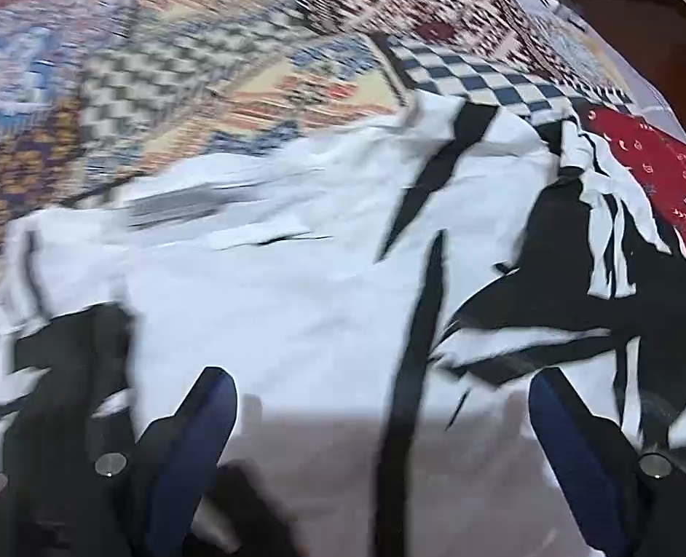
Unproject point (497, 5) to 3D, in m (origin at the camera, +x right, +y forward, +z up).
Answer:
(0.148, 0.363, 0.270)

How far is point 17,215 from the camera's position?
29.2cm

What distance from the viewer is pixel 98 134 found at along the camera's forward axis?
298mm

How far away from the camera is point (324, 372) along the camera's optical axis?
15.3cm

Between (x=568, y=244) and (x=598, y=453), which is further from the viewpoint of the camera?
(x=568, y=244)

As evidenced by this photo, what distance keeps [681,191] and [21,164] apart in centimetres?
48.3

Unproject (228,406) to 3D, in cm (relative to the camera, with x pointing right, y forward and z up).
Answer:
(-3.0, 11.2, -3.4)

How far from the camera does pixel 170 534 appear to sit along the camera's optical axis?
2.79 inches

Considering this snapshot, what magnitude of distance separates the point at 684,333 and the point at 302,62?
25.9cm

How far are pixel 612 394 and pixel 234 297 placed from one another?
14.9cm

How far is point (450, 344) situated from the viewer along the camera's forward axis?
15.4cm

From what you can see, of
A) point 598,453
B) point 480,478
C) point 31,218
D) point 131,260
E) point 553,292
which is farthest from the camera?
point 31,218

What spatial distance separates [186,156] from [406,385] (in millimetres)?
203

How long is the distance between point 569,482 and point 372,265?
111 millimetres

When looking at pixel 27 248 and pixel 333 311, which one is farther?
pixel 27 248

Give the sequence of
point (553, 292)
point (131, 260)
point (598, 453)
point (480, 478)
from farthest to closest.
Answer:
point (131, 260) → point (553, 292) → point (480, 478) → point (598, 453)

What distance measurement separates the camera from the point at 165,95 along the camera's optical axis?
304 millimetres

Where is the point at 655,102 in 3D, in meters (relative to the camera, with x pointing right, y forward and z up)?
(0.304, 0.336, 0.172)

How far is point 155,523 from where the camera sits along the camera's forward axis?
6.6 centimetres

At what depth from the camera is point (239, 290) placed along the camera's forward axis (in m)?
0.173

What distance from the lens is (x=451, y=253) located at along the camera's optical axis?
6.79 inches

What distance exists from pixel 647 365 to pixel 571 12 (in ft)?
1.535

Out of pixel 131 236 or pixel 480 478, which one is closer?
pixel 480 478
